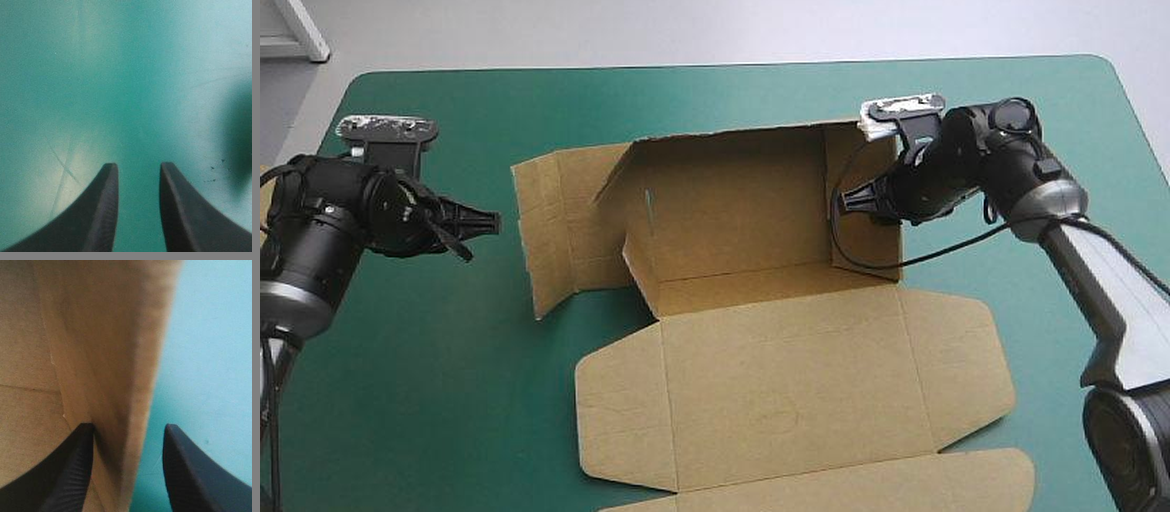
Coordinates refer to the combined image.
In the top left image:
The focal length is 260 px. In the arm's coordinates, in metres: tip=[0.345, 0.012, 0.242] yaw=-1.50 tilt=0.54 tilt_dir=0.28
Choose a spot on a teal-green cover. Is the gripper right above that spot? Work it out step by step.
Teal-green cover: pixel (129, 79)
Going straight down, the gripper lands at: (158, 166)
Offset right in the picture ≈ -0.027 m
Offset up in the picture ≈ 0.096 m
Picture right, in the arm's axes = (cos(yaw), sin(yaw)) = (cos(-1.50), sin(-1.50)) = (0.071, -0.997)
Picture up, in the arm's axes = (-sin(yaw), cos(yaw)) = (0.997, 0.071)
Move = offset right · picture right + offset up · picture up = -0.027 · (0.071, -0.997) + 0.096 · (0.997, 0.071) = (0.094, 0.034) m
Goal = tip + move = (0.345, 0.012) + (0.094, 0.034) = (0.439, 0.046) m
Distance to move = √(0.094² + 0.034²) = 0.100 m
Lined up (within 0.02 m)? 0.100 ≥ 0.02, so no
